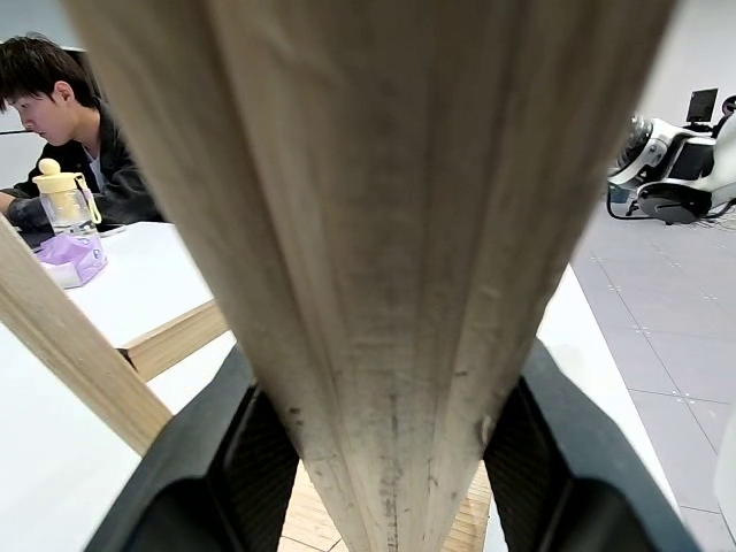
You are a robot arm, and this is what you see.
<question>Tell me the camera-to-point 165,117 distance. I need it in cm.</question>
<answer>3.7</answer>
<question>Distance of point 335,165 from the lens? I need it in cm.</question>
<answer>3.8</answer>
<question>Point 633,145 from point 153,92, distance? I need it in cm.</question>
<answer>44.3</answer>
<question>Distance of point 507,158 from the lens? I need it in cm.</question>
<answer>3.8</answer>
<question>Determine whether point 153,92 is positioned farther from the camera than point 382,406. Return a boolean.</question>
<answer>false</answer>
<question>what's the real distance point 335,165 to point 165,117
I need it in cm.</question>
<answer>1.9</answer>
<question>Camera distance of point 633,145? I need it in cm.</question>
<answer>35.3</answer>
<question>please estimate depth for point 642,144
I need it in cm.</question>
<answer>34.8</answer>
